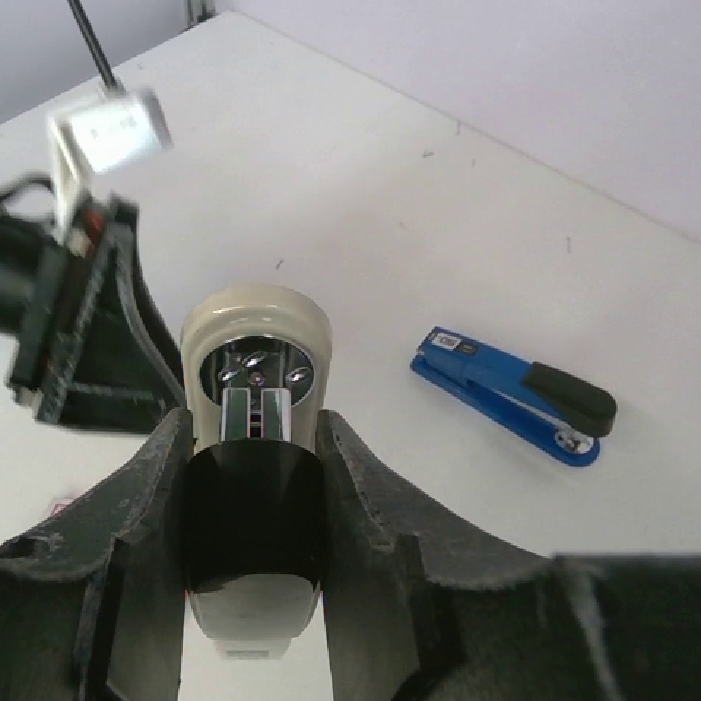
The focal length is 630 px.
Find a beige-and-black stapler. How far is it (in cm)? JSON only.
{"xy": [254, 364], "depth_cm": 14.4}
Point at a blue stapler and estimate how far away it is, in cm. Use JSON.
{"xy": [514, 392], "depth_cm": 45.6}
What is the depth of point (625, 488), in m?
0.45
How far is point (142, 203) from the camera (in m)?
0.65
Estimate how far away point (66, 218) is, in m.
0.28
